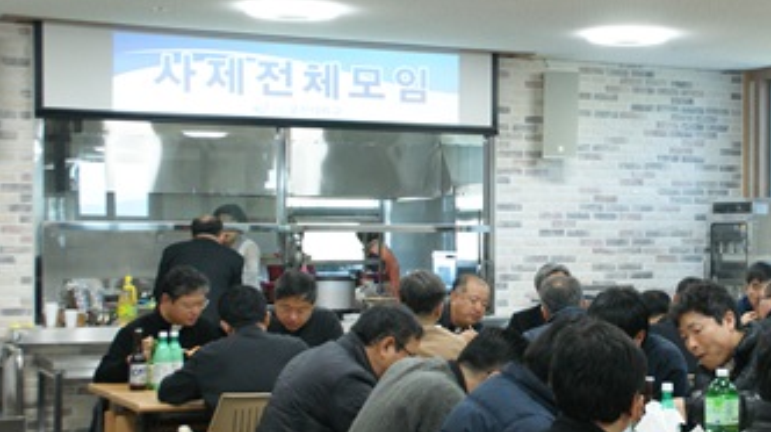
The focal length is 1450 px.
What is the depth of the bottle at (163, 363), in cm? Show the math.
Opposite edges: (160, 330), (159, 386)
Physical size ≈ 24.7 cm
Apparent size = √((160 − 159)² + (386 − 330)²) = 56 px
Depth = focal length × physical size / apparent size = 1450 × 24.7 / 56 = 639.6 cm
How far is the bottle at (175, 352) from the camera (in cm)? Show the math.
Opposite edges: (175, 325), (176, 370)
Physical size ≈ 19.7 cm
Apparent size = √((176 − 175)² + (370 − 325)²) = 45 px
Depth = focal length × physical size / apparent size = 1450 × 19.7 / 45 = 634.8 cm
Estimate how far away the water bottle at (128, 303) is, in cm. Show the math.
Opposite edges: (128, 274), (125, 324)
Physical size ≈ 30.2 cm
Apparent size = √((128 − 125)² + (324 − 274)²) = 50 px
Depth = focal length × physical size / apparent size = 1450 × 30.2 / 50 = 875.8 cm
